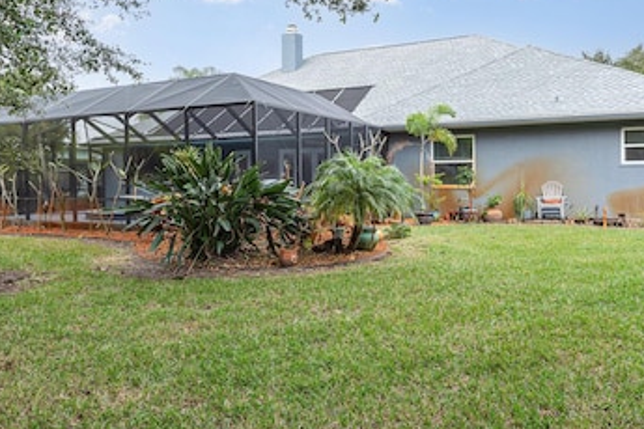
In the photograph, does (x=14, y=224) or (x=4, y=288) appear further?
(x=14, y=224)

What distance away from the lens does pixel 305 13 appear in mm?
6925

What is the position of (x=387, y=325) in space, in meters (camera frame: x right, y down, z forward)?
(0.54, 0.90, 4.53)

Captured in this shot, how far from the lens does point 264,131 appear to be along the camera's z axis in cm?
1236

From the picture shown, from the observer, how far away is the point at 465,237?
31.2 feet

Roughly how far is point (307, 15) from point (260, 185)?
7.89 feet

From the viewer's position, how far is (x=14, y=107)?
665 cm

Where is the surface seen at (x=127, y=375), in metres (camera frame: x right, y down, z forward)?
(-1.28, 1.04, 3.57)

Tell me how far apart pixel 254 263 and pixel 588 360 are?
452 centimetres

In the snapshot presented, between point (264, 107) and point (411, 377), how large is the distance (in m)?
7.51

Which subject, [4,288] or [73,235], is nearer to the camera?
[4,288]

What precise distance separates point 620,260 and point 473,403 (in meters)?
5.14

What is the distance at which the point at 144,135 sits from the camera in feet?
38.5

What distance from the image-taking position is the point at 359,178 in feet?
23.8

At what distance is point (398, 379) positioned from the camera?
3.43 metres

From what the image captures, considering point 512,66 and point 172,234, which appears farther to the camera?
point 512,66

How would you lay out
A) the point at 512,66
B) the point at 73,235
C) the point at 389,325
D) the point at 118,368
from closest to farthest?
the point at 118,368
the point at 389,325
the point at 73,235
the point at 512,66

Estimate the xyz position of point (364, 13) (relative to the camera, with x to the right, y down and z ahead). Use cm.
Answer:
(57, -272, 688)

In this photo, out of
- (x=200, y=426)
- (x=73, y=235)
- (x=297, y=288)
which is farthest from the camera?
(x=73, y=235)

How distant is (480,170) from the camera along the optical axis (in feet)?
43.0

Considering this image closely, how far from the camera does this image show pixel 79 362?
3.81 m

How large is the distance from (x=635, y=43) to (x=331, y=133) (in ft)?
90.4

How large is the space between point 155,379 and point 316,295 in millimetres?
2305
